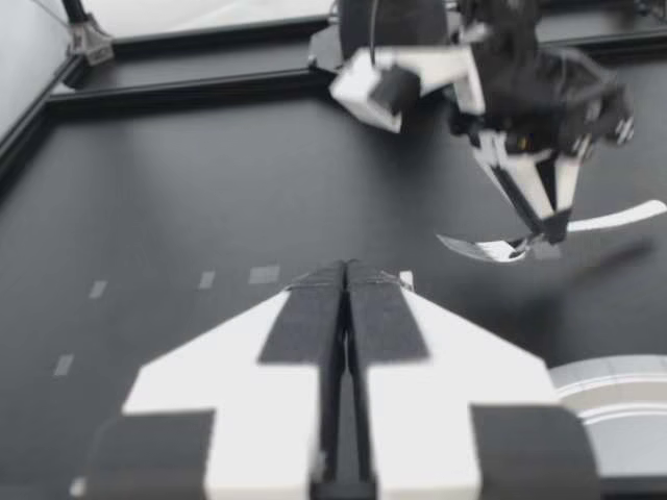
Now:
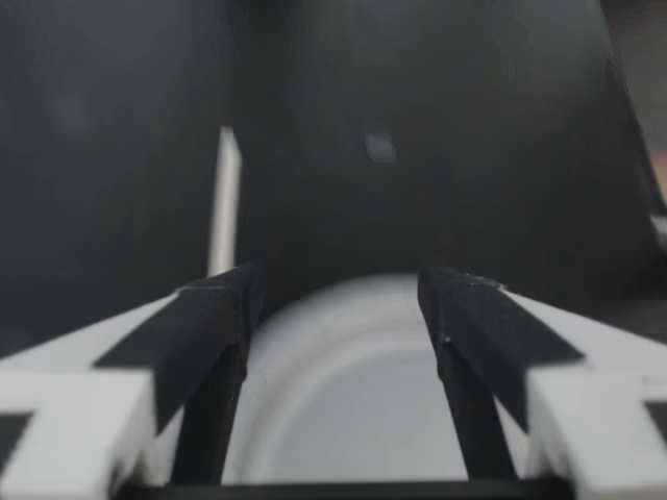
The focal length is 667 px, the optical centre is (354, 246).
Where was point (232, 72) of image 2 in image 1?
[395, 208]
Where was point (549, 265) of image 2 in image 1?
out of view
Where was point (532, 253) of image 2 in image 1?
out of view
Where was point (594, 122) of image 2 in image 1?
out of view
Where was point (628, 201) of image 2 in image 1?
out of view
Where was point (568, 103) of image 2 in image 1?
out of view
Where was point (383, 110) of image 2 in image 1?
hidden
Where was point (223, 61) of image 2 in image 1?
[386, 202]
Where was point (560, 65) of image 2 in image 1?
out of view
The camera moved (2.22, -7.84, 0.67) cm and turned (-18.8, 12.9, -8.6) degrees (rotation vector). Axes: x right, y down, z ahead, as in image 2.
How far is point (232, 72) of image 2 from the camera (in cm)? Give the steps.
Same point in image 1: (395, 208)
Lens distortion: small
Without the rotation = (395, 208) rotated by (18.8, -12.9, 8.6) degrees = (264, -31)
Shift in y = -31 − 72 = -103 px
Pixels from centre = -31 − 246 = -277 px
Depth = (focal length × move down − pixels from centre × move ahead) / shift = (667 × (-7.84) − (-277) × 0.67) / (-103) = (-5229.28 − (-185.59)) / (-103) = -5043.69 / (-103) = 49.0 cm
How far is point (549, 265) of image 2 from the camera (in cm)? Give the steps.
Same point in image 1: out of view, so can't triangulate
Depth by eye ≈ 44.7 cm
